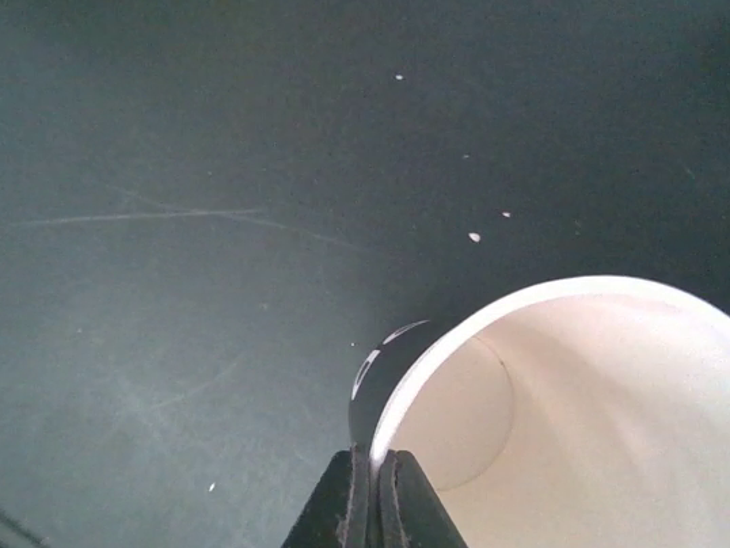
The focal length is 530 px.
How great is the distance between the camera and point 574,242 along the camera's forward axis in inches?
9.40

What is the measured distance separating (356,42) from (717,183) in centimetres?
17.5

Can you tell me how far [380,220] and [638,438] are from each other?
0.452 ft

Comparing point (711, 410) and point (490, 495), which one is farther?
point (490, 495)

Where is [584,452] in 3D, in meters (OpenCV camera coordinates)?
(0.066, 0.054, 0.158)

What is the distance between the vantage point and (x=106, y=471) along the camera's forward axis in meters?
0.234

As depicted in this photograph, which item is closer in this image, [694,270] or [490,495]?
[490,495]

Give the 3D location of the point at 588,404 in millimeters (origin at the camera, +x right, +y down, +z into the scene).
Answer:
(67, 39, 157)

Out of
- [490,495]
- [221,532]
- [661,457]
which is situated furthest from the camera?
[221,532]

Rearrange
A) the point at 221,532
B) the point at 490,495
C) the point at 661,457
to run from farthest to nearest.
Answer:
the point at 221,532
the point at 490,495
the point at 661,457

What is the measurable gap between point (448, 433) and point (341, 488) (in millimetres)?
129

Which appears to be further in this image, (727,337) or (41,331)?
(41,331)

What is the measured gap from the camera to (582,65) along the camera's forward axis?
0.243 meters

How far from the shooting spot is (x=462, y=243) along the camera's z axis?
239 millimetres

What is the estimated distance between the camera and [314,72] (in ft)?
0.798

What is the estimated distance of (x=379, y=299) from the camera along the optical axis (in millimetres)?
238

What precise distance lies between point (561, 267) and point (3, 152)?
259 mm

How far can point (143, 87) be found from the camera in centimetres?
24.3

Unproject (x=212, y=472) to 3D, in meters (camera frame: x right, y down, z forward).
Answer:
(-0.069, 0.089, 0.234)

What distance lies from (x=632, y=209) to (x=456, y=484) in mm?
145

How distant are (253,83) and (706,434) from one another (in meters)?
0.217

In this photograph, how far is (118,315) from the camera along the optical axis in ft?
0.779

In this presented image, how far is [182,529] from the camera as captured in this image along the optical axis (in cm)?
23.2
